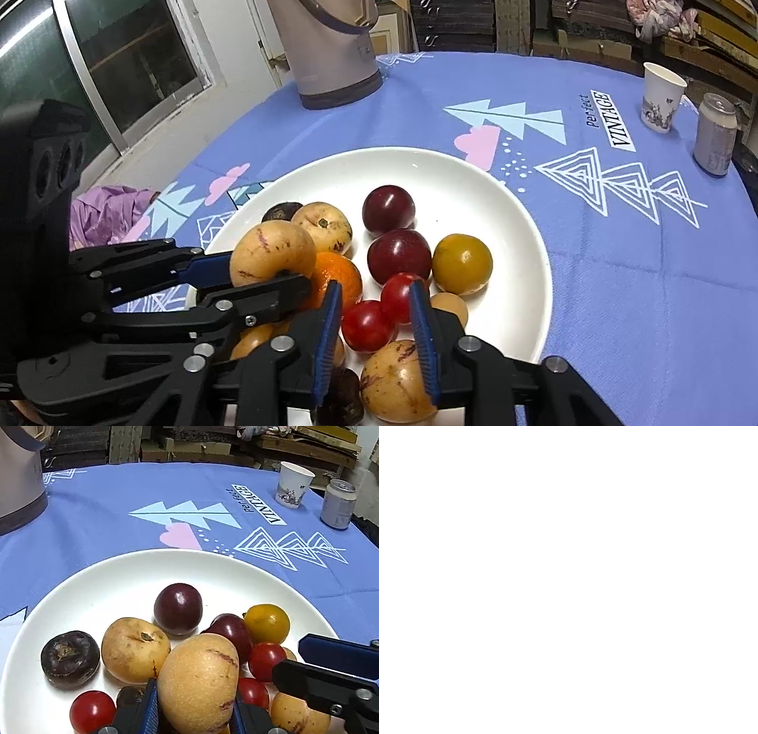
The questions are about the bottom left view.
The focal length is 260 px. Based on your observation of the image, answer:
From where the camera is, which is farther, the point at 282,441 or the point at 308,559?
the point at 282,441

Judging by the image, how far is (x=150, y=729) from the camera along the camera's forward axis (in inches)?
3.30

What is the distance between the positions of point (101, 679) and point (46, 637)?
0.05m

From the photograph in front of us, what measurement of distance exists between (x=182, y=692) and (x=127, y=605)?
0.14 meters

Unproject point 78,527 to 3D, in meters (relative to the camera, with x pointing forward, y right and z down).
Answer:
(0.334, -0.156, -0.078)

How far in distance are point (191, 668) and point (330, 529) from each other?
474 mm

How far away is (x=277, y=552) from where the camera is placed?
342mm

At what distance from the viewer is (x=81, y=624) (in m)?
0.19

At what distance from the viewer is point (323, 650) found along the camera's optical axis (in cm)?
12.9

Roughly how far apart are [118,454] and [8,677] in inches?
52.64

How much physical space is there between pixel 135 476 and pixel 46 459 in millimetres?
963

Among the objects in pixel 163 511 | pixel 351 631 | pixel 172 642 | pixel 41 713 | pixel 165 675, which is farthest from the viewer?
pixel 163 511

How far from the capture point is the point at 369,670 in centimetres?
10.9

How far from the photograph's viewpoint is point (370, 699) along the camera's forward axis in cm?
7.3

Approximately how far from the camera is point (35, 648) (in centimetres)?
15.7

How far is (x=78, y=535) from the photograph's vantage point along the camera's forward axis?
318mm

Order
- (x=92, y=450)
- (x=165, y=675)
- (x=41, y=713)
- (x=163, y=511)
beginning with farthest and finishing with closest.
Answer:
(x=92, y=450) > (x=163, y=511) > (x=41, y=713) > (x=165, y=675)

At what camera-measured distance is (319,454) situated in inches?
49.74

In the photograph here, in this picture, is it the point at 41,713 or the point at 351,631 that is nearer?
the point at 41,713

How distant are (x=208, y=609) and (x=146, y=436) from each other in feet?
5.59

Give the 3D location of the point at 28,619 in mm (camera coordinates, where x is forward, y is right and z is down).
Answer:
(162, -120, 25)

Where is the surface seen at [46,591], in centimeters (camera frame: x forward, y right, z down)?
(23.8, -14.8, 0.7)

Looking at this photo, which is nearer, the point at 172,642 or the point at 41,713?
the point at 41,713
